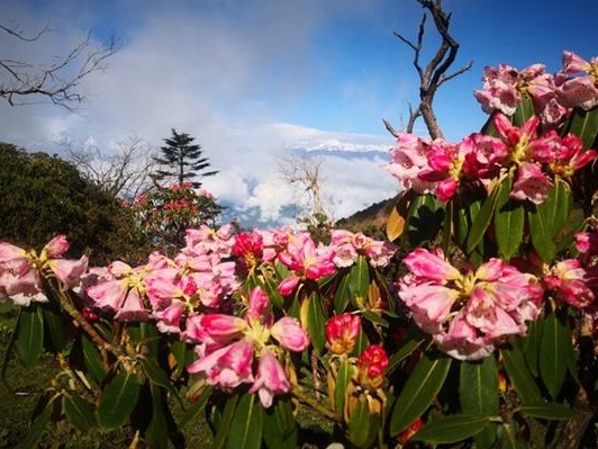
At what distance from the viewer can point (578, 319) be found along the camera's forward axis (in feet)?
3.83

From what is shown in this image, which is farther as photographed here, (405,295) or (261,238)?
(261,238)

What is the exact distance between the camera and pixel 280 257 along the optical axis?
3.78 feet

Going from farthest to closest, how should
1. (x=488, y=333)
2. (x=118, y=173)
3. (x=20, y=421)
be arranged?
1. (x=118, y=173)
2. (x=20, y=421)
3. (x=488, y=333)

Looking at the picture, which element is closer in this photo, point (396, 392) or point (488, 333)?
point (488, 333)

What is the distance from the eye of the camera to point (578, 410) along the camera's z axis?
1036 millimetres

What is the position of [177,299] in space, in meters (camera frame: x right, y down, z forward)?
(-0.32, 0.20, 1.06)

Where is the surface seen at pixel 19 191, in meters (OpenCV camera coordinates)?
(-7.44, -0.87, 10.86)

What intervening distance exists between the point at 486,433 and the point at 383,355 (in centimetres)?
21

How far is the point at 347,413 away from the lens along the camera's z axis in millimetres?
815

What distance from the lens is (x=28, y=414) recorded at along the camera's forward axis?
3.89m

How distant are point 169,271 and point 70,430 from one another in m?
2.76

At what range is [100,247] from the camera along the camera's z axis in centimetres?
1032

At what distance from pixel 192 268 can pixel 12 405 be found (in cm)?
422

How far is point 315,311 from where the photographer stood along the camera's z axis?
1.10 meters

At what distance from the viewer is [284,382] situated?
0.69m

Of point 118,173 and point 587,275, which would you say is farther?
point 118,173

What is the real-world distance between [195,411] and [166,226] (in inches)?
317

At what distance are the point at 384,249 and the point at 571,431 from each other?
0.63m

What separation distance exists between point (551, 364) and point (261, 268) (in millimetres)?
763

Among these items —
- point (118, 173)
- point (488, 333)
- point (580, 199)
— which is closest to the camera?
point (488, 333)

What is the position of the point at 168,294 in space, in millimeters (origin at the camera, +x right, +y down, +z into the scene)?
(-336, 179, 1047)

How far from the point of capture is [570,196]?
0.89 m
